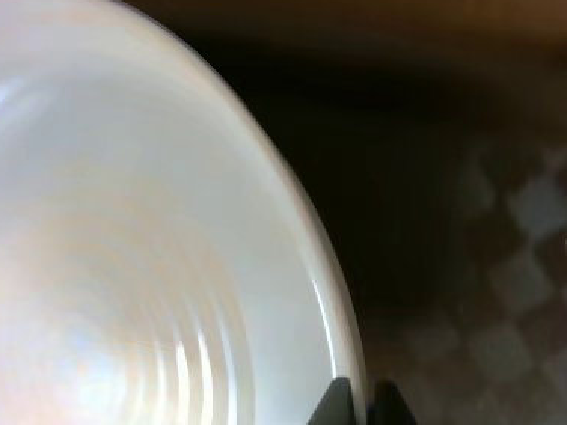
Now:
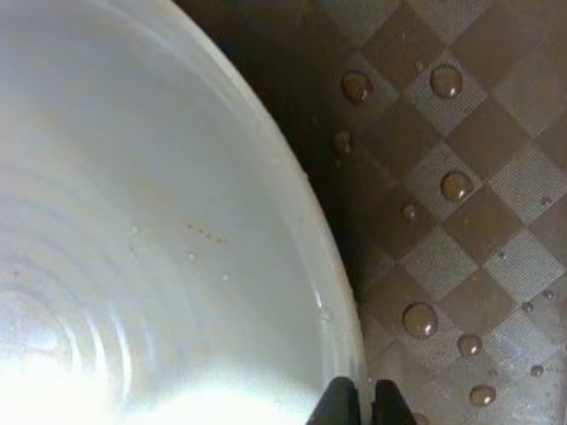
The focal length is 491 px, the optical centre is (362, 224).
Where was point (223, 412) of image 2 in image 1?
out of view
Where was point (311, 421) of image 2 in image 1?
on the gripper
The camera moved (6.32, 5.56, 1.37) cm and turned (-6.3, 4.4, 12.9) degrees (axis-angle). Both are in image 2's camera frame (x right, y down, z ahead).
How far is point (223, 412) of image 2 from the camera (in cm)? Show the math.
In image 1: out of view, so can't triangulate
Depth ≈ 11.9 cm
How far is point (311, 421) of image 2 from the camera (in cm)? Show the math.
In image 1: it moves with the camera, so can't triangulate
Depth ≈ 7.4 cm
